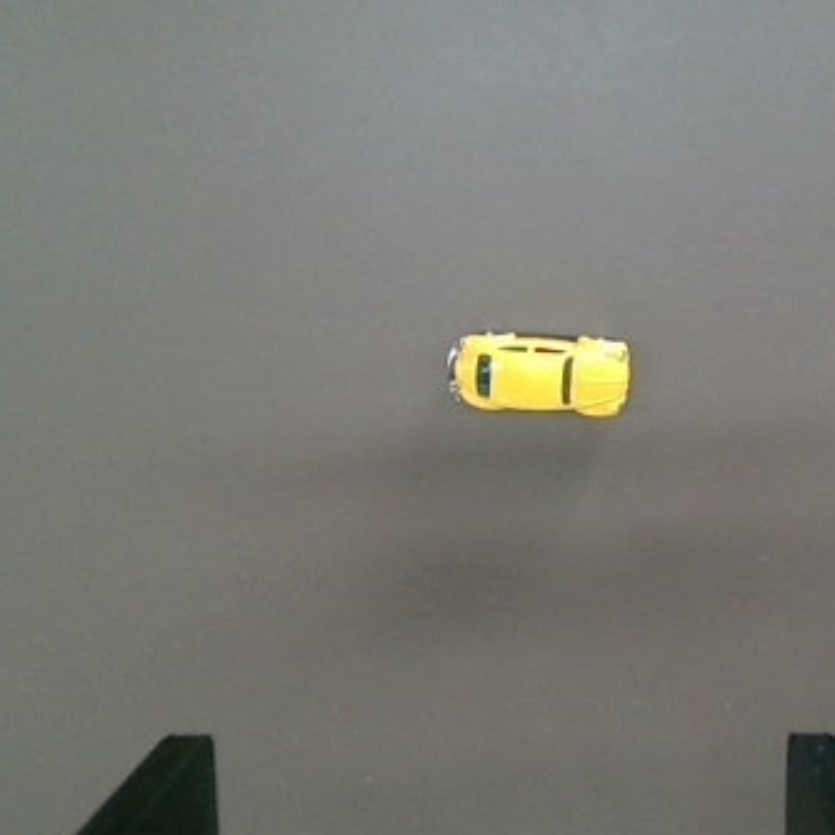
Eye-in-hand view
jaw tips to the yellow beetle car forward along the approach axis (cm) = 41.3
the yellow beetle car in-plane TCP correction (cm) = 2.7 to the left; 3.3 up
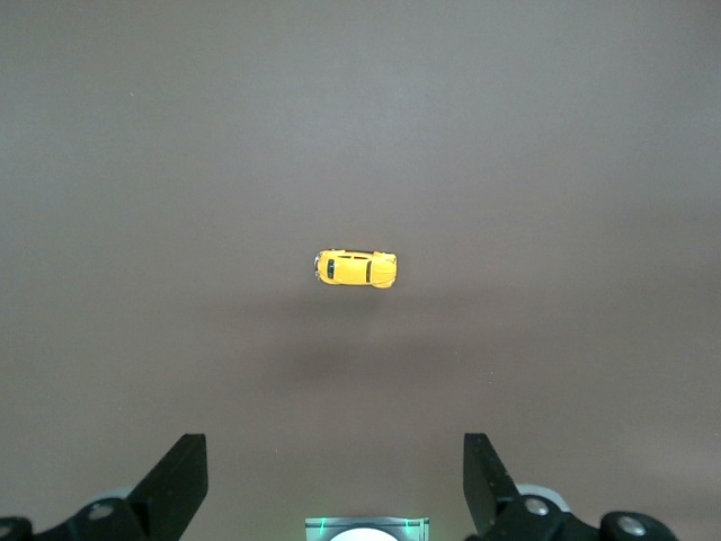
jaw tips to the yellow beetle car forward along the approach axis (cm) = 41.0
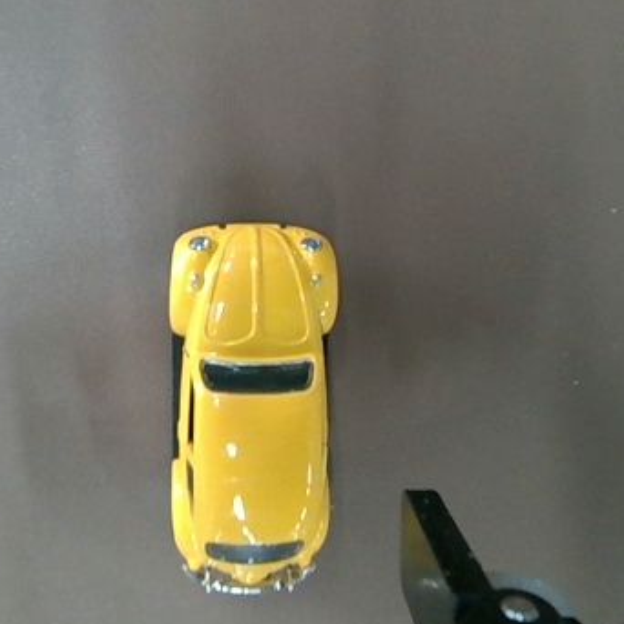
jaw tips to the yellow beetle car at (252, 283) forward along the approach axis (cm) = 3.0
